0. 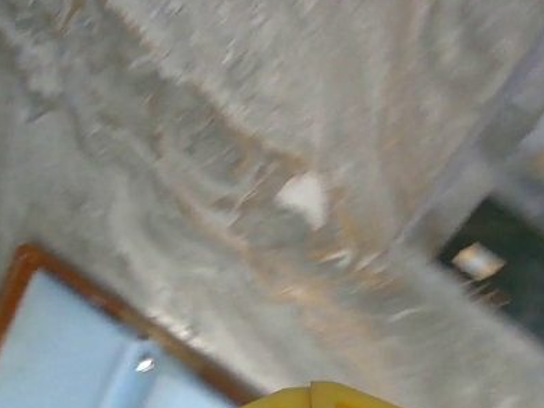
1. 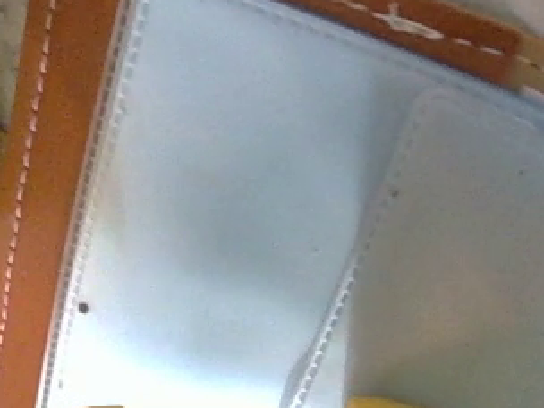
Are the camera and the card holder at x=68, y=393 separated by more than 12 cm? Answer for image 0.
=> yes
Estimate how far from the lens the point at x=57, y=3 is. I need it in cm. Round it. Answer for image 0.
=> 24
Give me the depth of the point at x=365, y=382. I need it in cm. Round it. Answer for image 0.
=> 20
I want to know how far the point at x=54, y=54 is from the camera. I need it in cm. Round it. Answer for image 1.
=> 9
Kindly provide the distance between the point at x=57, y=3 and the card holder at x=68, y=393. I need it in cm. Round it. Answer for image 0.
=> 17
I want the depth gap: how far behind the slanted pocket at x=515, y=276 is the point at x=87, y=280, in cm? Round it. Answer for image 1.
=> 2
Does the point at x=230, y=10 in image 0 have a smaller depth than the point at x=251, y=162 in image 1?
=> no
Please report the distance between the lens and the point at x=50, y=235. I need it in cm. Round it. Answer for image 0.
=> 25
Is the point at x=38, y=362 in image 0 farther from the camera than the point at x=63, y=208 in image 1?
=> yes
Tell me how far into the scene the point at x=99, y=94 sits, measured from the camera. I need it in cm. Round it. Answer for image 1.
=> 9
